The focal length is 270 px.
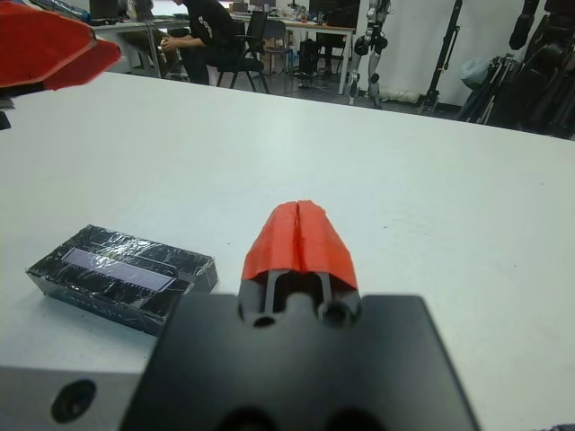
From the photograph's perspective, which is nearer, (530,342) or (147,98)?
(530,342)

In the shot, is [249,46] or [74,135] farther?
[249,46]

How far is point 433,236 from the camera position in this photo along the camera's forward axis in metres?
0.27

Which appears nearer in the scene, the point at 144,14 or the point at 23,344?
the point at 23,344

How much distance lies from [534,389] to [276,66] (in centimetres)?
432.1

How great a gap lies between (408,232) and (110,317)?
0.26 metres

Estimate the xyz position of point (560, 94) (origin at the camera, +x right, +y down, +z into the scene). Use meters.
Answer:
(2.091, -1.090, 2.045)

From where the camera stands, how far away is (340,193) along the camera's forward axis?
0.32m

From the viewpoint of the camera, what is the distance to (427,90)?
3064 millimetres

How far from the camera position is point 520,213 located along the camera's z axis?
0.990ft

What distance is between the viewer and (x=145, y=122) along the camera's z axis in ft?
1.53

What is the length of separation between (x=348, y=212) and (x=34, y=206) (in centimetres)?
33.0

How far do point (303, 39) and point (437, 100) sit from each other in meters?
1.93

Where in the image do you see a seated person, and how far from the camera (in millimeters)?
[202,35], 2449 millimeters

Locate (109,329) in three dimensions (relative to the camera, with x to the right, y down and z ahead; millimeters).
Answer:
(-123, 65, 176)

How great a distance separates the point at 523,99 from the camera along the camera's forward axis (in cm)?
157.2

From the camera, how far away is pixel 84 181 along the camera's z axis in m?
0.31

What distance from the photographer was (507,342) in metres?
0.18
